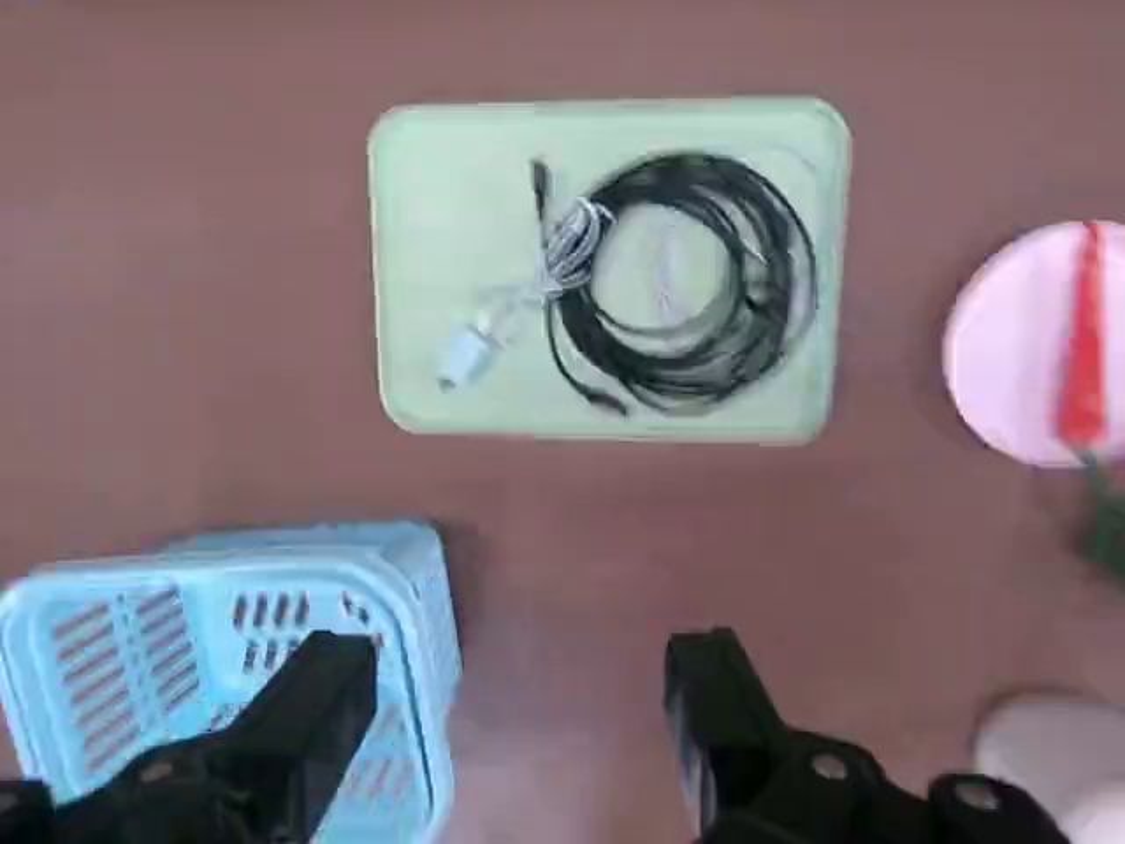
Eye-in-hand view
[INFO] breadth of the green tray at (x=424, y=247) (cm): 27.3
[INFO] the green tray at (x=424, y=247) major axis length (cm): 38.5
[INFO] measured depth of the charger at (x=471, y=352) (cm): 58.5
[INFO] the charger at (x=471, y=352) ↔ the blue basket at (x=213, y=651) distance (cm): 40.3
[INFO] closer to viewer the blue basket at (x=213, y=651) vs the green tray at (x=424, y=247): green tray
